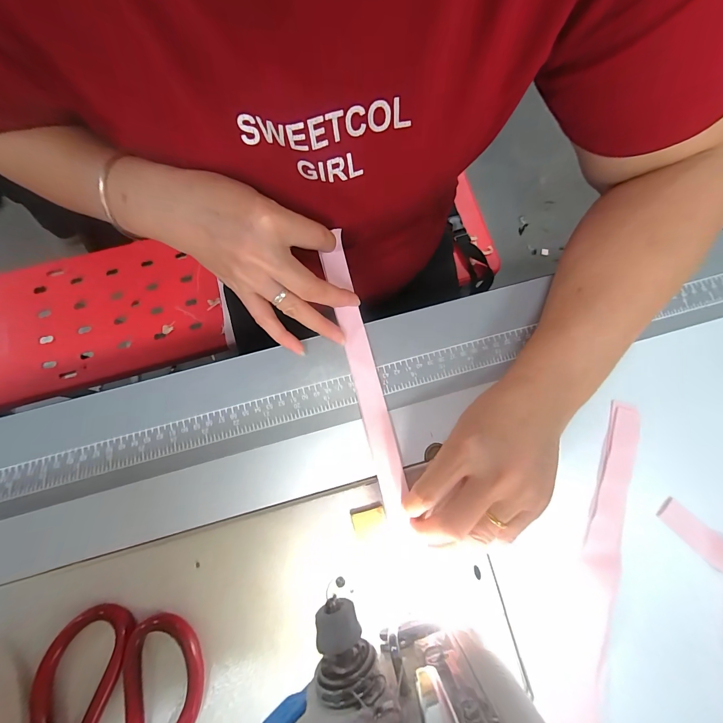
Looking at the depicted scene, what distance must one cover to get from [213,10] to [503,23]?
0.149 metres

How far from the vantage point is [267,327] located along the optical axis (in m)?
0.246

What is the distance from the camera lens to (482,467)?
190 millimetres

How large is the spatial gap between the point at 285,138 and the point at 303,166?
2.1cm

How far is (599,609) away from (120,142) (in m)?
0.479

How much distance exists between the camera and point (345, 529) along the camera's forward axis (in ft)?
0.790

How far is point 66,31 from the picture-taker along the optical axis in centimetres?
16.4

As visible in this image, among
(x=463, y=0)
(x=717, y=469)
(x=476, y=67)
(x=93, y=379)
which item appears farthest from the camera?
(x=93, y=379)

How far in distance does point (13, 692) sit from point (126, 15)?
0.405m

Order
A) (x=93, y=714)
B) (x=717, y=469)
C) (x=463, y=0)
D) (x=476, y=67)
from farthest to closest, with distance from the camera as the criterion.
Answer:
(x=717, y=469)
(x=93, y=714)
(x=476, y=67)
(x=463, y=0)

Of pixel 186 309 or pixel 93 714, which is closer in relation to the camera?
pixel 93 714

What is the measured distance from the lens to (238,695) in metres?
0.217

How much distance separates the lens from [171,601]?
0.230 metres

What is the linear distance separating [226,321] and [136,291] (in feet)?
0.616

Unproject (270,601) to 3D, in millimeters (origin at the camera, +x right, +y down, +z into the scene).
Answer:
(-67, 177, 230)

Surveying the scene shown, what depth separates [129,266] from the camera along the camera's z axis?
599mm

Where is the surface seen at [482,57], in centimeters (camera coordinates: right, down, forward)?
(6.9, -17.4, 17.9)

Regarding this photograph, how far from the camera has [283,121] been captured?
7.50 inches

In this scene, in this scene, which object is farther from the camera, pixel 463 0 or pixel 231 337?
pixel 231 337

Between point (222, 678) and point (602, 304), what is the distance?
1.220 feet

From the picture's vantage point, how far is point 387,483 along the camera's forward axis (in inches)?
9.72

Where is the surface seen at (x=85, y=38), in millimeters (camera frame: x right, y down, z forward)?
(-146, -171, 166)

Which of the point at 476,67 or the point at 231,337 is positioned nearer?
the point at 476,67
